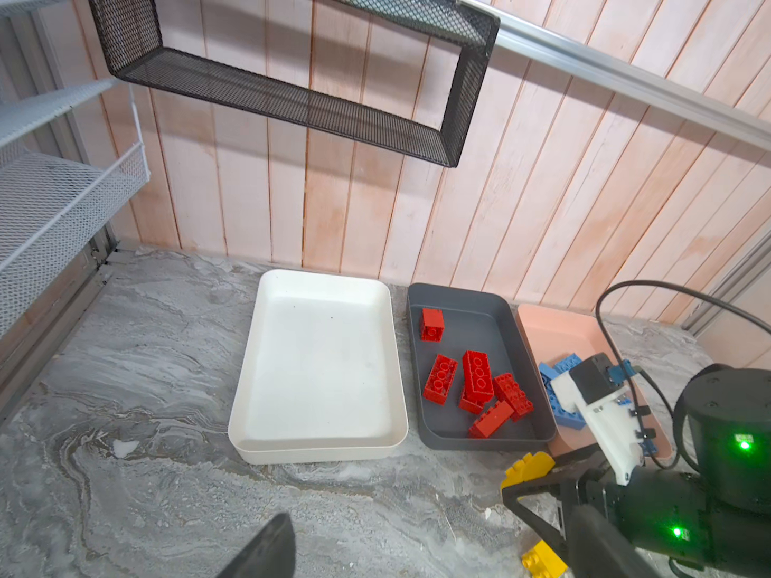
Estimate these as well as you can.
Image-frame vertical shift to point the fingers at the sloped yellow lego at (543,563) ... down
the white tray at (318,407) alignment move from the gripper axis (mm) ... 137 to the left / 193 down
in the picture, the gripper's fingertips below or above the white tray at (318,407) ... below
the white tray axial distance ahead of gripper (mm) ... 292
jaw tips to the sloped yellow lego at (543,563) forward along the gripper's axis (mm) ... 160
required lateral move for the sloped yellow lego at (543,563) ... right
